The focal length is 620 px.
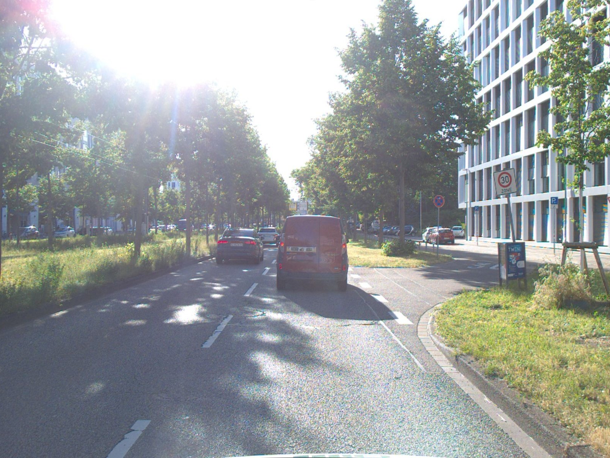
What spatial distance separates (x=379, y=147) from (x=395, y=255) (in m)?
5.07

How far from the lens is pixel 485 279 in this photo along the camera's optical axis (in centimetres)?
1879

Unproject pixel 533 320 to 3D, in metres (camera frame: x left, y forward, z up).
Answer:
(-3.45, 9.27, -1.32)

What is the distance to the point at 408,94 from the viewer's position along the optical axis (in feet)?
96.1

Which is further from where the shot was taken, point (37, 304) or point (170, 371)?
point (37, 304)

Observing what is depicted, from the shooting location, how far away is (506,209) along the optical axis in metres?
53.6

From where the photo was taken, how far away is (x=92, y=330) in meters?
9.06

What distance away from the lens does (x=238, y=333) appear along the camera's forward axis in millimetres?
8779

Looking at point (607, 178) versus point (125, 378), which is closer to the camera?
point (125, 378)

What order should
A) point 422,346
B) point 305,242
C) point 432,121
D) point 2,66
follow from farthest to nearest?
point 432,121, point 305,242, point 2,66, point 422,346

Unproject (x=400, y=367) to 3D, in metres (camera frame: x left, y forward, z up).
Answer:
(-1.07, 6.88, -1.47)

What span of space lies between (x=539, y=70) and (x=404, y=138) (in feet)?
57.4

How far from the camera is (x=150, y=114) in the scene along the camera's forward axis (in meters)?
21.6

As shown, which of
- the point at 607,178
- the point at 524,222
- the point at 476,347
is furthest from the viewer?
the point at 524,222

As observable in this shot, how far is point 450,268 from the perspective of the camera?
2307 centimetres

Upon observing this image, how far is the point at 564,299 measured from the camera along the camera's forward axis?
11.0 metres

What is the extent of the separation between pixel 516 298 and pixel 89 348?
8473 millimetres

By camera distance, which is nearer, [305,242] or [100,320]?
[100,320]

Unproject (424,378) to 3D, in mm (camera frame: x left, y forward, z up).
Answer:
(-1245, 6385, -1480)

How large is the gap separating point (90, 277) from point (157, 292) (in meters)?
1.76

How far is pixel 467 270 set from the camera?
21924 millimetres

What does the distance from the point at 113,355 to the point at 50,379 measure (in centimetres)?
125

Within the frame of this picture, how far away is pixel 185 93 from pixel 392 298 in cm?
1094
